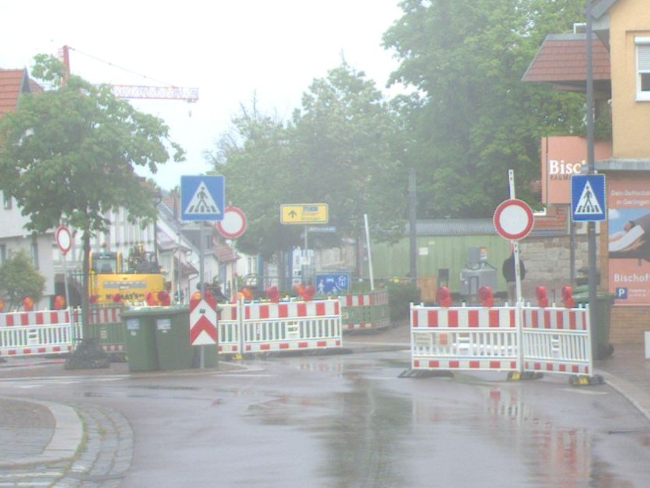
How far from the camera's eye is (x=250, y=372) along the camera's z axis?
145ft

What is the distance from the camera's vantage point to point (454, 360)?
132ft

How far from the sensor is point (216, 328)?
44.9 meters

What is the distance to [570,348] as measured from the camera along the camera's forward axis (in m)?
38.2

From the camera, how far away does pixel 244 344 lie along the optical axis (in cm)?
5166

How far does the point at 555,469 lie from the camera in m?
39.1

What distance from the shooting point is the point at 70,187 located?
48307 mm

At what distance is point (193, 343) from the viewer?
148 ft

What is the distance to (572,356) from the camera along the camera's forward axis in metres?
38.2
